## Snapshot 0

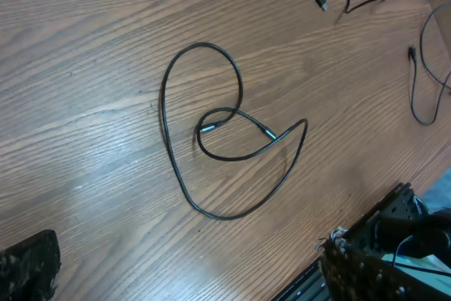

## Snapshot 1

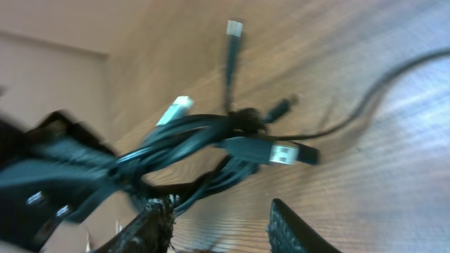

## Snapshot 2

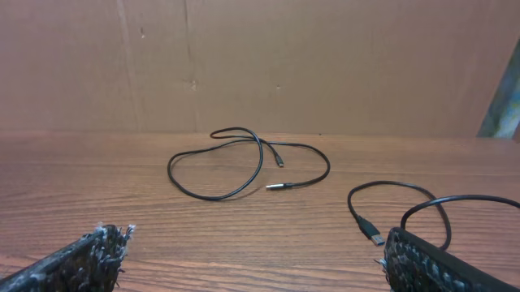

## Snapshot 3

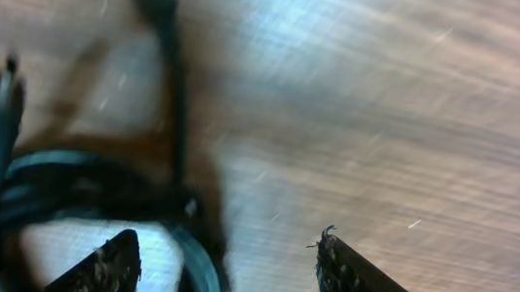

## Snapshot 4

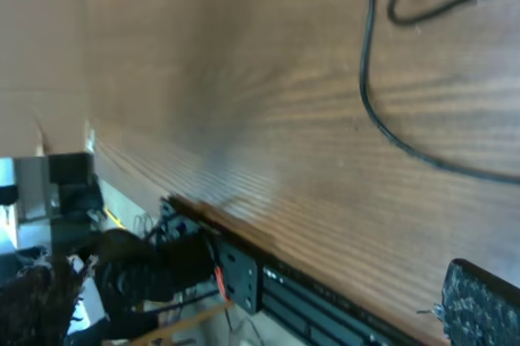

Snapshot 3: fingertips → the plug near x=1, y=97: 8.7 cm.
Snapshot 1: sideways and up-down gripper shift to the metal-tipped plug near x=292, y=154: 3.9 cm right, then 0.2 cm up.
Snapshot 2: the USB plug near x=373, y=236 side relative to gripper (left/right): Right.
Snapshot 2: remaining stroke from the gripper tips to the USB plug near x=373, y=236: 18.2 cm.
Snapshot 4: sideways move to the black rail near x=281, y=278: 1.4 cm right.
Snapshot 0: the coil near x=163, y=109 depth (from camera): 38.2 cm.
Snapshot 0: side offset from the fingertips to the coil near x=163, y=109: 4.4 cm left.
